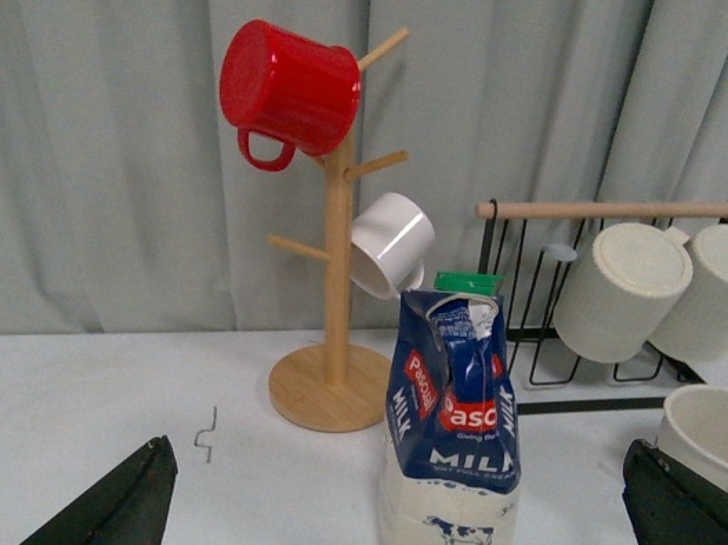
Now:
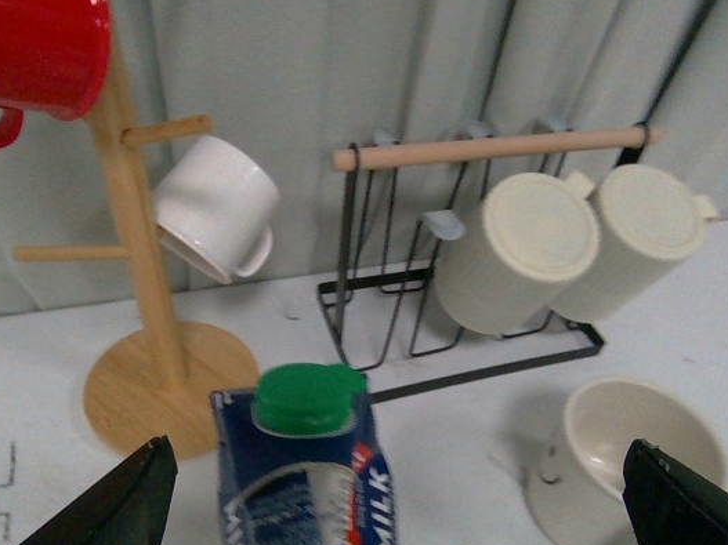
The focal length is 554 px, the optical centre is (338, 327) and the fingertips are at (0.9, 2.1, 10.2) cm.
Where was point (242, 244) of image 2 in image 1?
[405, 270]
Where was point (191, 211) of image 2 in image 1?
[375, 236]
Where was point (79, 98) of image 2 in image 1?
[329, 142]
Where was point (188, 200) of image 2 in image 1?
[374, 229]
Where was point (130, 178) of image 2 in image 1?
[343, 202]
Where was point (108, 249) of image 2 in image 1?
[318, 252]
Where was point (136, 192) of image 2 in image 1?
[344, 212]
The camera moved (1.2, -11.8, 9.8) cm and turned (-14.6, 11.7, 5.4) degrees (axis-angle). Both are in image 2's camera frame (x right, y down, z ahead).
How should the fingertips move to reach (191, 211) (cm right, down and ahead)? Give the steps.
In image 1: (375, 236)
Lens distortion: small
Corrected for the turn = (375, 236) rotated by (14.6, -11.7, -5.4) degrees = (243, 81)
Shift in y = 81 − 211 = -130 px
Pixels from centre = 81 − 327 = -246 px
Depth = (focal length × move down − pixels from centre × move ahead) ÷ shift = (554 × (-11.8) − (-246) × 9.8) ÷ (-130) = (-6537.2 − (-2410.8)) ÷ (-130) = -4126.4 ÷ (-130) = 31.7 cm
Right of the camera = (x − centre x) × depth ÷ focal length = (191 − 338) × 31.7 ÷ 554 = -8.4 cm
Down from the camera = (y − centre y) × depth ÷ focal length = (211 − 327) × 31.7 ÷ 554 = -6.6 cm
From the fingertips = (right, down, depth) − fingertips = (-8.4, -6.6, 31.7) − (0.9, 2.1, 10.2) = (-9.3, -8.7, 21.5) cm
Between the fingers? no
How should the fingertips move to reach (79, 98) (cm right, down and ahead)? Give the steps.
In image 1: (329, 142)
Lens distortion: small
Corrected for the turn = (329, 142) rotated by (14.6, -11.7, -5.4) degrees = (176, -35)
Shift in y = -35 − 98 = -133 px
Pixels from centre = -35 − 327 = -362 px
Depth = (focal length × move down − pixels from centre × move ahead) ÷ shift = (554 × (-11.8) − (-362) × 9.8) ÷ (-133) = (-6537.2 − (-3547.6)) ÷ (-133) = -2989.6 ÷ (-133) = 22.5 cm
Right of the camera ≈ -10.7 cm
Down from the camera ≈ -9.4 cm
From the fingertips = (right, down, depth) − fingertips = (-10.7, -9.4, 22.5) − (0.9, 2.1, 10.2) = (-11.6, -11.5, 12.3) cm
Between the fingers? no
